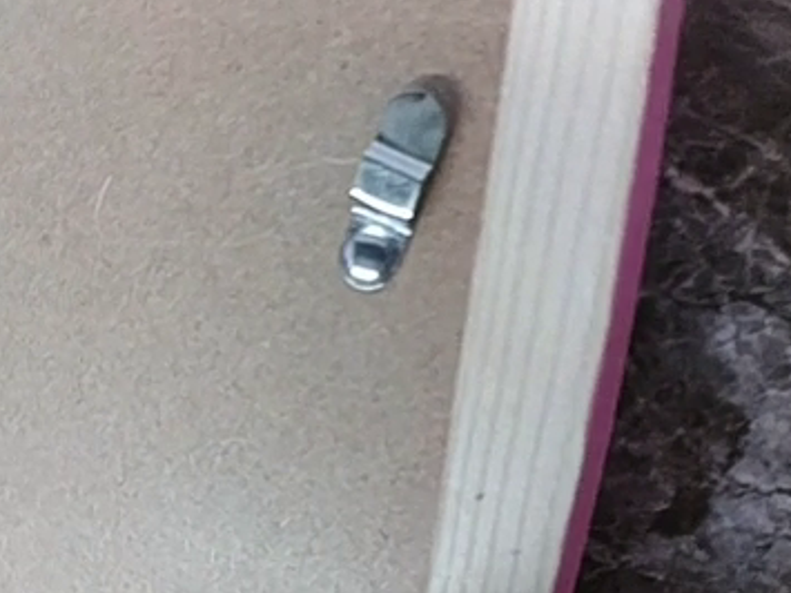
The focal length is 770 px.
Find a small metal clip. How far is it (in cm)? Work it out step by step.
Pixel: (393, 172)
Endpoints: (353, 288), (430, 79)
Apparent size = sqrt((430 - 353)^2 + (288 - 79)^2) = 223 px
Real size: about 2.8 cm
Depth = focal length * real size / apparent size = 770 * 2.8 / 223 = 9.7 cm
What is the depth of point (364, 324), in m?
0.097
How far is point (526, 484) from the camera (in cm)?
8.4
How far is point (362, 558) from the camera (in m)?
0.102
